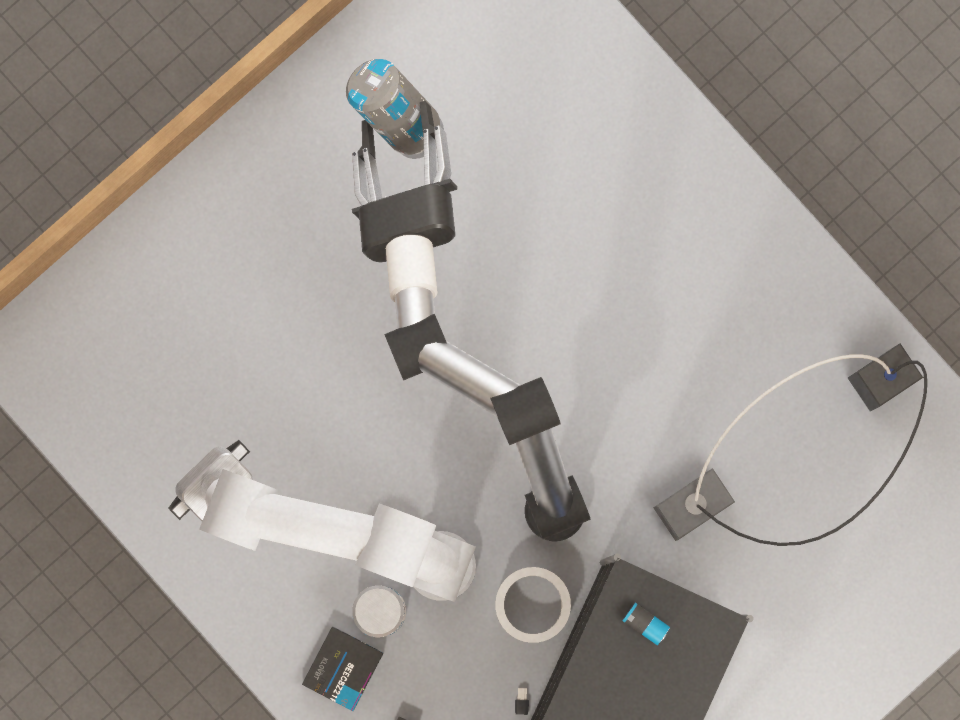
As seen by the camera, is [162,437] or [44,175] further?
[44,175]

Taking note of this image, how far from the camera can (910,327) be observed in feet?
14.277

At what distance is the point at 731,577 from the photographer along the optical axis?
4.328m

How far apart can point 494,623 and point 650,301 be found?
0.471 meters

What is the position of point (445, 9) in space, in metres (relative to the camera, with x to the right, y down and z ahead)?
(-0.046, -0.466, 4.384)

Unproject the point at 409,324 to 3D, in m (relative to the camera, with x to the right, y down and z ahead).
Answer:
(-0.085, -0.043, 3.970)

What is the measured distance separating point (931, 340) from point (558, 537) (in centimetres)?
103.4

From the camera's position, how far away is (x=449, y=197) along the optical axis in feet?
13.288

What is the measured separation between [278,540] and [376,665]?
57.1 cm

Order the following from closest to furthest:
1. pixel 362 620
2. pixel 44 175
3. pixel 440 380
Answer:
pixel 440 380
pixel 362 620
pixel 44 175

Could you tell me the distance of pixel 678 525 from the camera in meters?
4.263

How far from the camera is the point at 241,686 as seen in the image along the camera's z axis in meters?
5.064

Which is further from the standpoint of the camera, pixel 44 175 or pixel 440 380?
pixel 44 175

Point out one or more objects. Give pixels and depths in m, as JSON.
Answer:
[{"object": "box", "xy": [342, 668], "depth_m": 4.292}, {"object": "can", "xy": [379, 611], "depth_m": 4.204}]

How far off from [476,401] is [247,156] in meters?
0.636

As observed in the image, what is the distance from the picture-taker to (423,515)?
4335 mm

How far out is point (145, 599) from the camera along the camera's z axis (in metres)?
5.074

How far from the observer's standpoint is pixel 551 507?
13.449 feet
